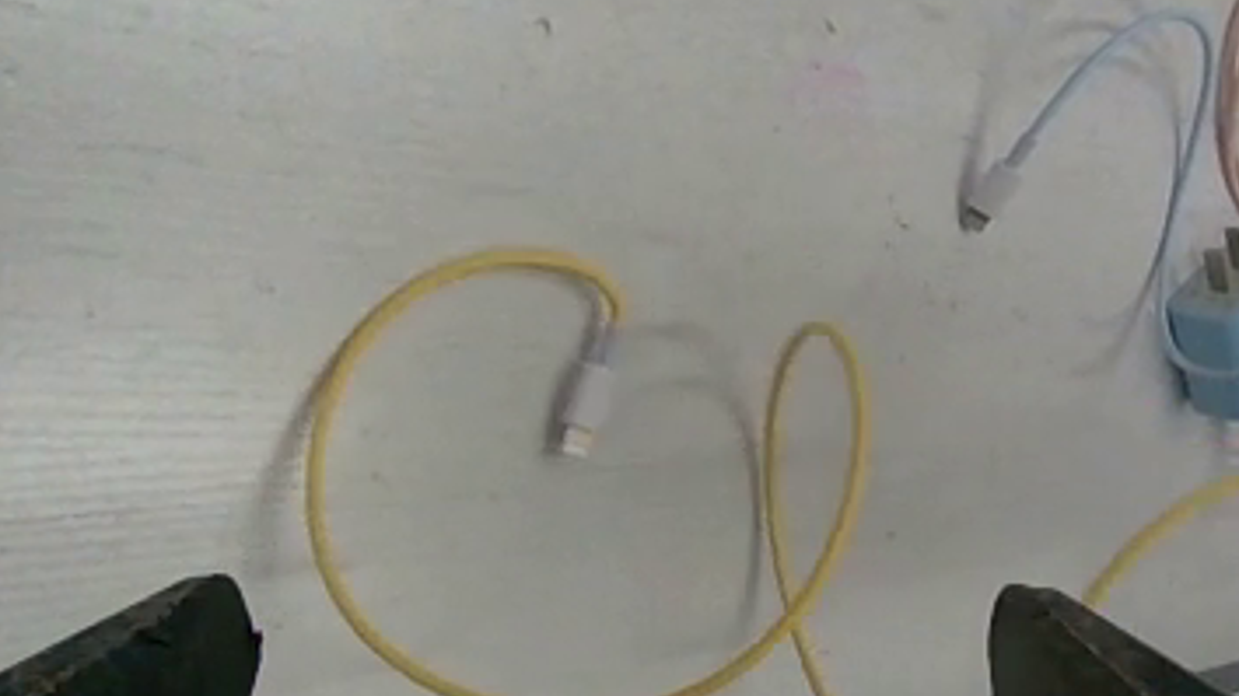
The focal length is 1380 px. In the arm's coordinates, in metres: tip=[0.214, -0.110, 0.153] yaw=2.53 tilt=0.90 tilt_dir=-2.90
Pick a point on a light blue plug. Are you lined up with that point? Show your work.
Light blue plug: at (1237, 316)
Going straight down, the gripper lands at: (161, 407)
Offset right in the image ≈ 0.324 m
Offset up in the image ≈ -0.011 m (as if seen from straight overhead; perspective puts the point's pixel above the landing spot)
Image right, in the arm's axes = (cos(yaw), sin(yaw)) = (cos(2.53), sin(2.53)) = (-0.819, 0.574)
Image up, in the arm's axes = (-sin(yaw), cos(yaw)) = (-0.574, -0.819)
Move = offset right · image right + offset up · image up = 0.324 · (-0.819, 0.574) + (-0.011) · (-0.574, -0.819) = (-0.259, 0.195) m
Target = tip + move = (0.214, -0.110) + (-0.259, 0.195) = (-0.045, 0.085) m
Distance to move = √((-0.259)² + 0.195²) = 0.324 m
Lined up (within 0.02 m)? 0.324 ≥ 0.02, so no
